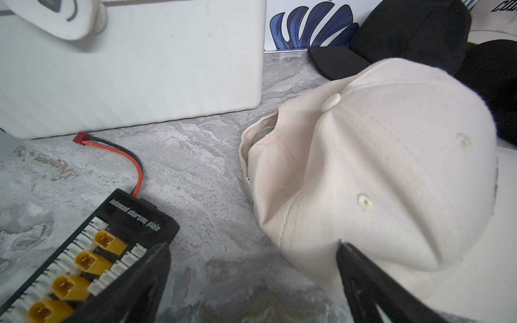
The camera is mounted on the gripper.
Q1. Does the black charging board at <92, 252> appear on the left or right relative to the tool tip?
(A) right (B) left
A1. B

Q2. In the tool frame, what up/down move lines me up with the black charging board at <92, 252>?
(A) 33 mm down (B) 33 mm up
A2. A

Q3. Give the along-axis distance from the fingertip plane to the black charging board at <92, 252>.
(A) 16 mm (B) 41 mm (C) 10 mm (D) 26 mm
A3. D

